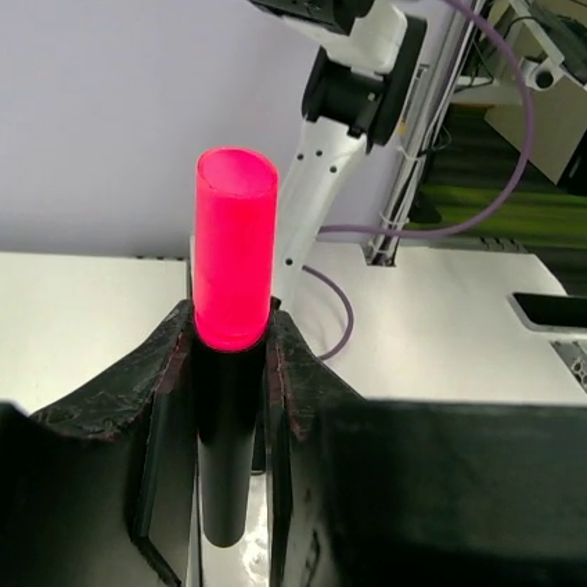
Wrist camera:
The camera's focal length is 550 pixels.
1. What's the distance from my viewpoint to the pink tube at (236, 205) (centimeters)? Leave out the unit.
9.9
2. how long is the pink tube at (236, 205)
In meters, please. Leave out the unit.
0.042
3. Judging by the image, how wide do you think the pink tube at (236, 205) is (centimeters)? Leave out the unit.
1.5
